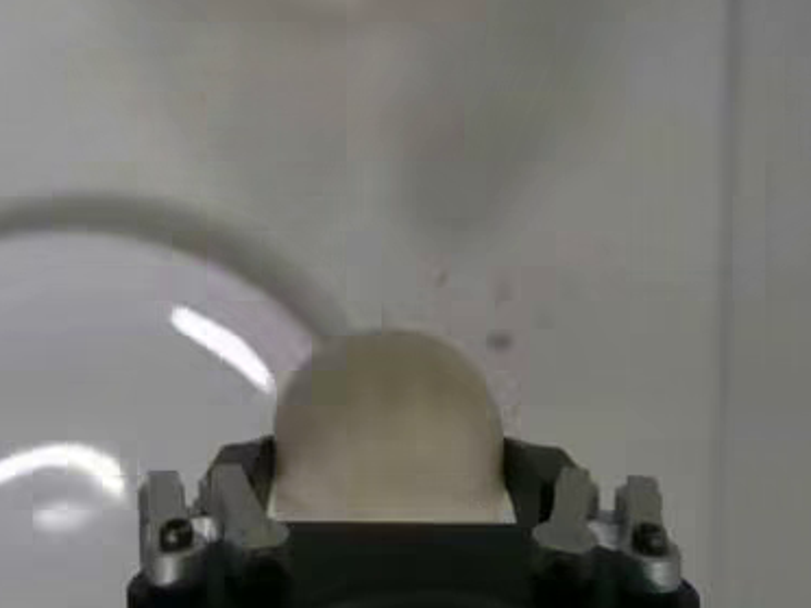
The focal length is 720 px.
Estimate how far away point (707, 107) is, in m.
0.45
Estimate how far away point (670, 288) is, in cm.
43.6
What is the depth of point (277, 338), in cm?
37.9
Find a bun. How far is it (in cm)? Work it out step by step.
Position in the image: (386, 428)
Edges: (275, 426), (502, 426)
Apparent span = 502 − 275 = 227 px
Actual span ≈ 7.3 cm
Depth = focal length × actual span ÷ apparent span = 720 × 7.3 ÷ 227 = 23.2 cm
